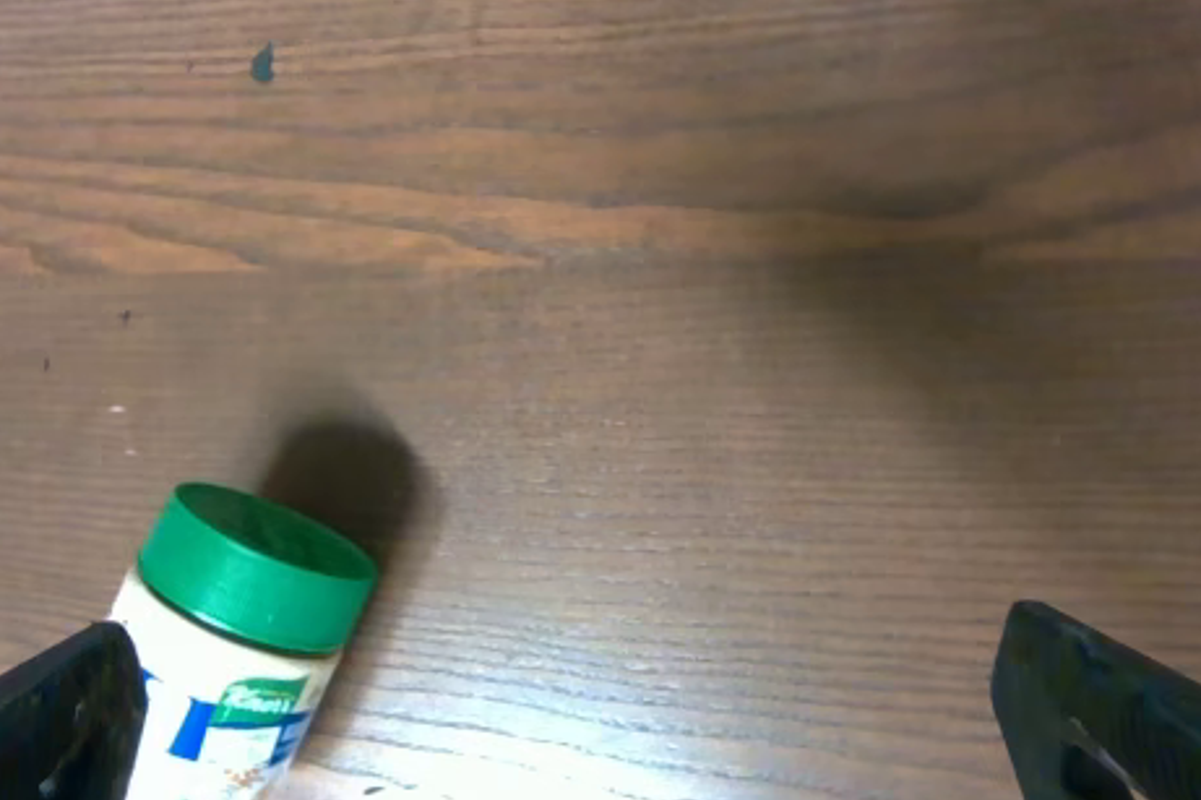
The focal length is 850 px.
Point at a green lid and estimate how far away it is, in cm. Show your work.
Position in the image: (251, 566)
Endpoints: (157, 523), (358, 617)
Span in pixels = sqrt((358 - 157)^2 + (617 - 523)^2) = 222 px
True span ≈ 6.2 cm
Distance = focal length * true span / span in pixels = 850 * 6.2 / 222 = 23.7 cm
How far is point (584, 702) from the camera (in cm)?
26.3
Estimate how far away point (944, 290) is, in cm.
26.0
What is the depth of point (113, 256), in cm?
32.6
